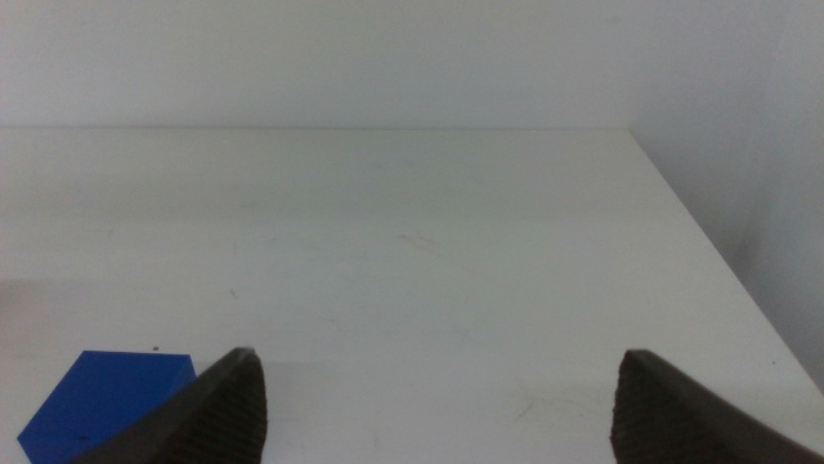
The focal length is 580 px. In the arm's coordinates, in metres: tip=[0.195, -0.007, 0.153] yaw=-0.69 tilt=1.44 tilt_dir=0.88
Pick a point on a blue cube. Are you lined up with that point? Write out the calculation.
Blue cube: at (110, 402)
Going straight down, the gripper lands: below the picture
Offset right in the picture ≈ -0.131 m
Offset up in the picture ≈ 0.089 m
Picture right, in the arm's axes = (cos(yaw), sin(yaw)) = (cos(-0.69), sin(-0.69)) = (0.771, -0.637)
Picture up, in the arm's axes = (-sin(yaw), cos(yaw)) = (0.637, 0.771)
Move = offset right × picture right + offset up × picture up = -0.131 × (0.771, -0.637) + 0.089 × (0.637, 0.771) = (-0.044, 0.152) m
New position = tip + move = (0.195, -0.007) + (-0.044, 0.152) = (0.151, 0.145) m
Distance to move = √((-0.044)² + 0.152²) = 0.158 m
Lined up (within 0.02 m)? 0.158 ≥ 0.02, so no
